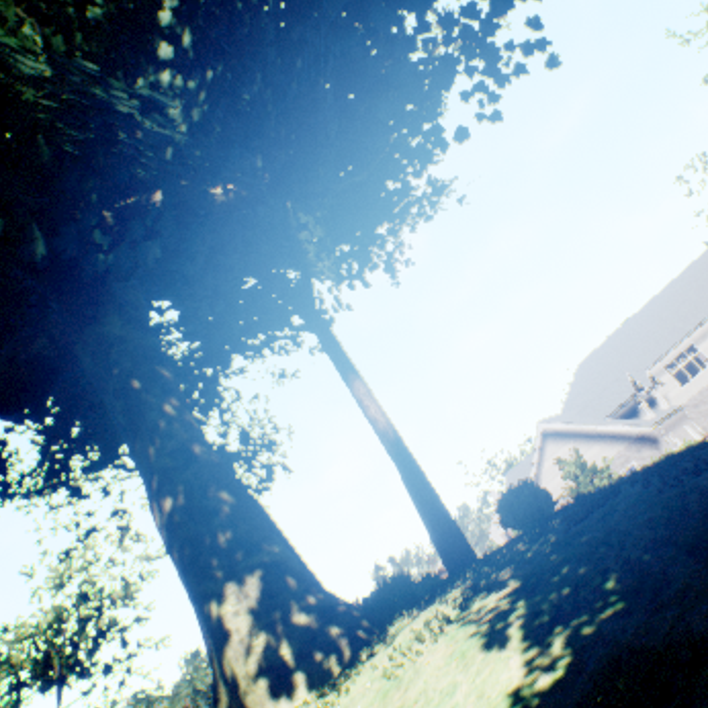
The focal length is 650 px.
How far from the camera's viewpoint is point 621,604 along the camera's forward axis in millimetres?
8090

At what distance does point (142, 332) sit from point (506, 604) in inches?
436

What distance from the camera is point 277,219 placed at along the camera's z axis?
13248 mm

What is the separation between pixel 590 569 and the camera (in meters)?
9.35

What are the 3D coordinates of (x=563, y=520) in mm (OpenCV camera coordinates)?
(4318, 3364, 13157)

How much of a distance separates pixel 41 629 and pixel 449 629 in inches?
2009

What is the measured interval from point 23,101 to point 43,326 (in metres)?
7.10

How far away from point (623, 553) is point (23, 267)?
12767 mm

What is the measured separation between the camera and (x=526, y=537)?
576 inches

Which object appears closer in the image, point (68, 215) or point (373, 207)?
point (68, 215)

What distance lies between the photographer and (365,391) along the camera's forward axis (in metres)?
19.3

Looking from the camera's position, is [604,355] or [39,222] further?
[604,355]

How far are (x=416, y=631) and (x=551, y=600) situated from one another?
343cm

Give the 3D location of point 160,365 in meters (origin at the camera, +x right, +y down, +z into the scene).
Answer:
(-4.43, 0.17, 16.64)

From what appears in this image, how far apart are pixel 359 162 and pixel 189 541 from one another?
9991 millimetres

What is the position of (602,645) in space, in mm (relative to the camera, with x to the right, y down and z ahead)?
(2887, 3328, 7481)

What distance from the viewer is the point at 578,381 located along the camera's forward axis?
5168cm

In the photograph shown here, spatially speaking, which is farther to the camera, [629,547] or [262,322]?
[262,322]

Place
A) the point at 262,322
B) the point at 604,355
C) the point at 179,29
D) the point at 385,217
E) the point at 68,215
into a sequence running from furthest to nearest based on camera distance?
the point at 604,355 → the point at 262,322 → the point at 385,217 → the point at 68,215 → the point at 179,29

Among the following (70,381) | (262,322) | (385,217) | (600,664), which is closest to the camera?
(600,664)

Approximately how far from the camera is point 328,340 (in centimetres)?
2005

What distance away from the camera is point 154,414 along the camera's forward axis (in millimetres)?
15928

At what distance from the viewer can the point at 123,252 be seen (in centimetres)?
1450
